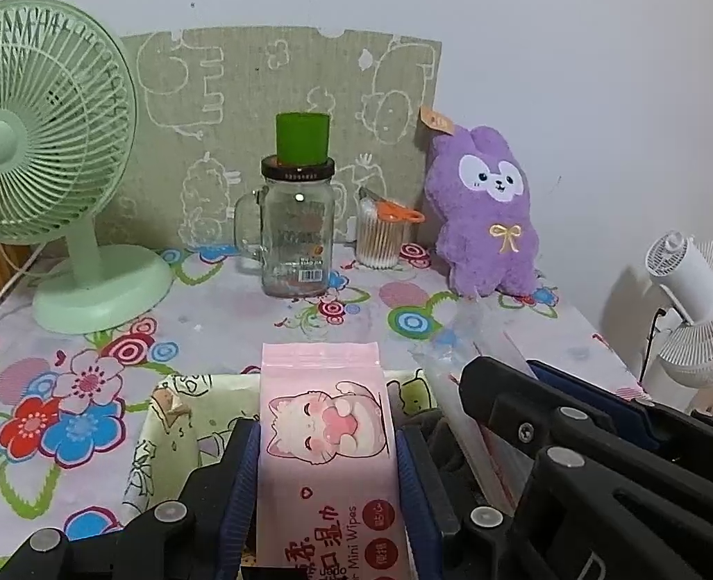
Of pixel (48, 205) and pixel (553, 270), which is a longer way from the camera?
pixel (553, 270)

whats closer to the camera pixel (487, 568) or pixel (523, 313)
pixel (487, 568)

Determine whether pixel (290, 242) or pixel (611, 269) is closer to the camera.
pixel (290, 242)

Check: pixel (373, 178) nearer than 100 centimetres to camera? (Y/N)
Y.

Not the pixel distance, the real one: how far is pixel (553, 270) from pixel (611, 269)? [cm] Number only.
15.3

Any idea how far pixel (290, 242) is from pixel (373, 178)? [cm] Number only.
19.1

